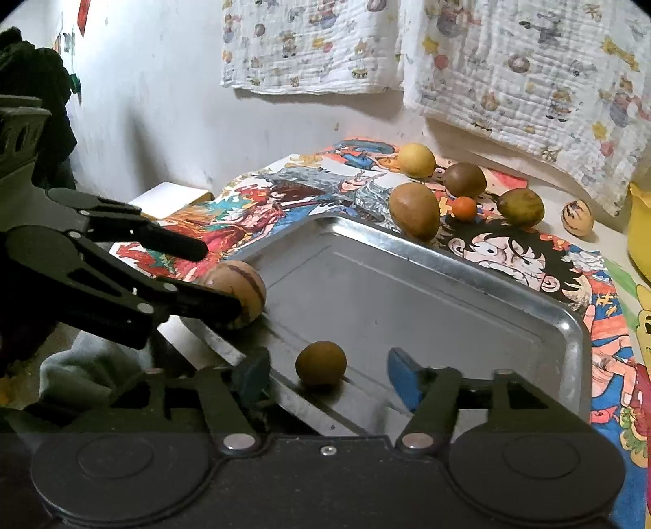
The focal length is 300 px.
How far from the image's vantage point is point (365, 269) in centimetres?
27.3

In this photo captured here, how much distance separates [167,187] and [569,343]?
133.2 cm

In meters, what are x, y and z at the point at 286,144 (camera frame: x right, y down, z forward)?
(-0.106, -0.341, 0.706)

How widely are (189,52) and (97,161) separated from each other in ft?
5.32

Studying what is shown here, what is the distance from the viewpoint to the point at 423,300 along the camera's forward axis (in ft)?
0.79

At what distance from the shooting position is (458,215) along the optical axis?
1.122ft

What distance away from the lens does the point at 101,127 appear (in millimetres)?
1353

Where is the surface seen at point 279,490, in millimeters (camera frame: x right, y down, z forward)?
(-8, 35, 41)

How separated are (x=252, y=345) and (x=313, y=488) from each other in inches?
6.87

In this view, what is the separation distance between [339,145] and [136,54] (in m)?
1.12

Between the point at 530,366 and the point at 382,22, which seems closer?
the point at 530,366

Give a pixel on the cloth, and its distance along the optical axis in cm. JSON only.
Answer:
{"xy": [524, 256], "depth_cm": 29.0}

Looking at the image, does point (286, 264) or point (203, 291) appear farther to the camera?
point (286, 264)

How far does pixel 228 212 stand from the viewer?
1.191ft

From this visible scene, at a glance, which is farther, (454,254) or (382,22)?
(382,22)

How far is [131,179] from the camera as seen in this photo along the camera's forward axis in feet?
4.61

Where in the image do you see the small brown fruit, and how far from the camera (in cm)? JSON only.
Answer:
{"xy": [320, 363], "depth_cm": 16.7}

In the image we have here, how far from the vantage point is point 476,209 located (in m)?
0.34

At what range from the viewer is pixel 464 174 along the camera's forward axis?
14.90 inches
